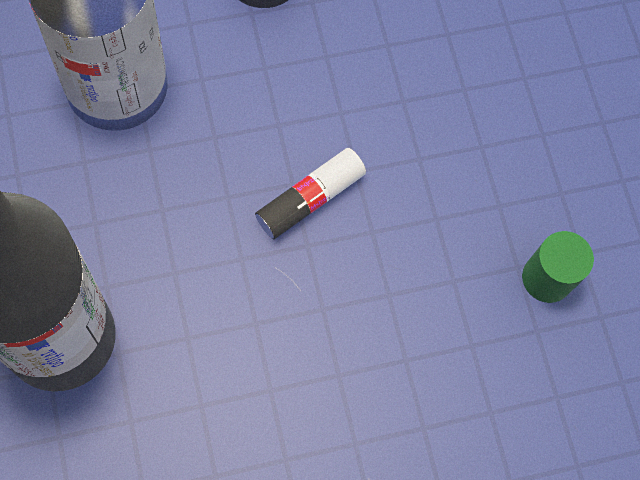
The estimated depth of the battery at (310, 193) from the camera is 591 mm.
Subtracting the depth of pixel (184, 433) from that of pixel (331, 3) gives 85 mm.
From the look of it, the cylinder at (557, 266) is 562 mm from the camera.
Between pixel (338, 193) and pixel (114, 36), the one more in the foreground is pixel (114, 36).
From the lens, pixel (101, 61) is about 536 mm away.
